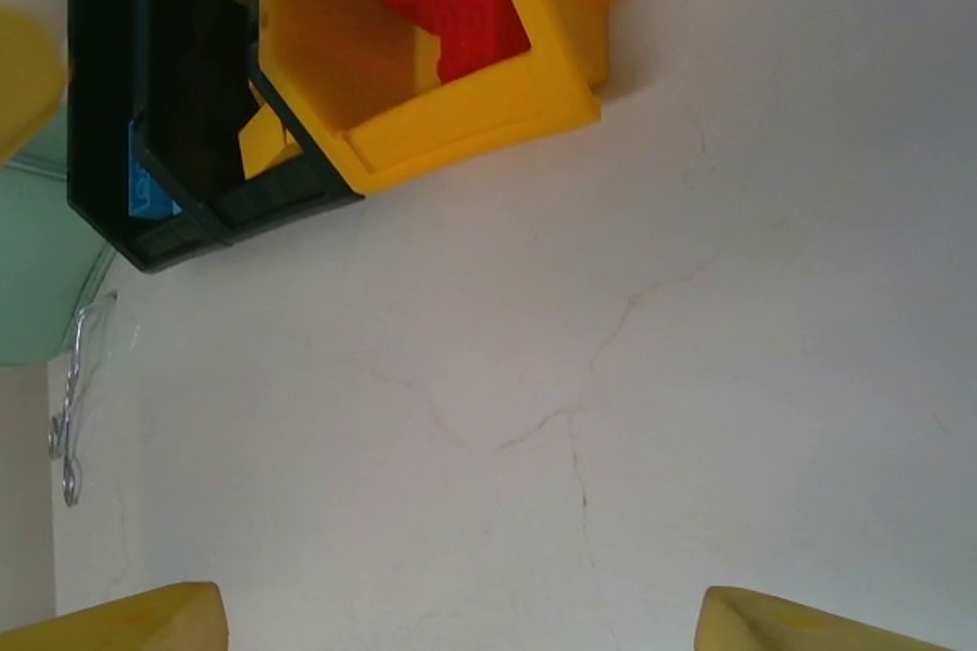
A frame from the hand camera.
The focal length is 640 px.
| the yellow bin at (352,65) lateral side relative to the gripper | left |
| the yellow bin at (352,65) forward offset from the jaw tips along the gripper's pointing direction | 23.2 centimeters |
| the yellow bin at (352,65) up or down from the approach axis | up |
